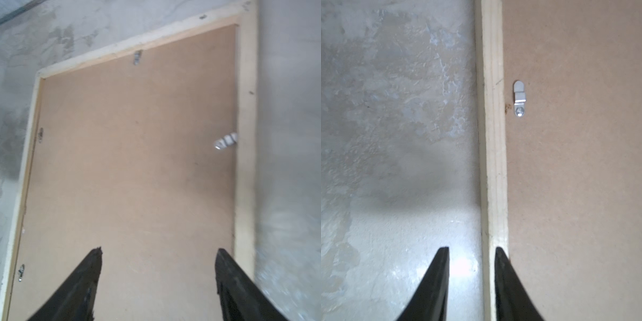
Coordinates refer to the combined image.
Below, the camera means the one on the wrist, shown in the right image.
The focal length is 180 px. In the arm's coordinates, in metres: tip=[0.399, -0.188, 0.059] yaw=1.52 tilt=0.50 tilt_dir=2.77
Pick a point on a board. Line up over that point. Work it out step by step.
Board: pixel (613, 166)
Spot straight below the gripper: (459, 227)
Gap right in the picture ≈ 0.130 m
Gap up in the picture ≈ 0.042 m
Picture right, in the arm's axes = (cos(yaw), sin(yaw)) = (cos(1.52), sin(1.52)) = (0.051, 0.999)
Picture up, in the arm's axes = (-sin(yaw), cos(yaw)) = (-0.999, 0.051)
Move = gap right × picture right + gap up × picture up = 0.130 × (0.051, 0.999) + 0.042 × (-0.999, 0.051) = (-0.035, 0.132) m
Target = tip + move = (0.399, -0.188) + (-0.035, 0.132) = (0.364, -0.056) m
Length of the move = √((-0.035)² + 0.132²) = 0.137 m
Already lined up (within 0.02 m)? 0.137 ≥ 0.02, so no
